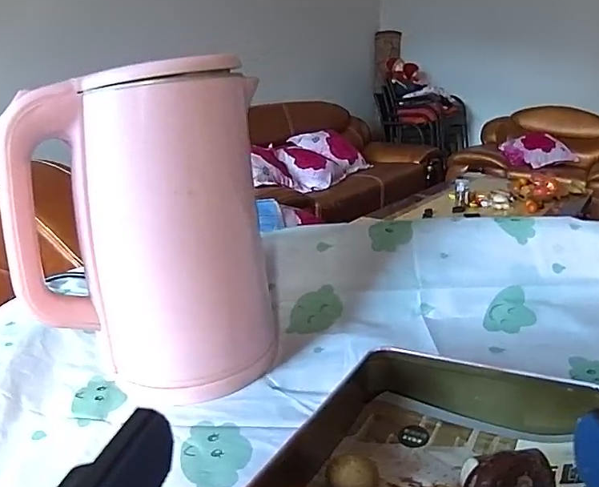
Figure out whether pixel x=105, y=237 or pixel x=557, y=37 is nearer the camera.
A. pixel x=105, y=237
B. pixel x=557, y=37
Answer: A
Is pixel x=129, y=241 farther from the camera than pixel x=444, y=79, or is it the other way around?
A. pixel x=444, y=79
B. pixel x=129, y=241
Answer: A
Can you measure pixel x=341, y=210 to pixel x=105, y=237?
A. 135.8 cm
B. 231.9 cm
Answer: B
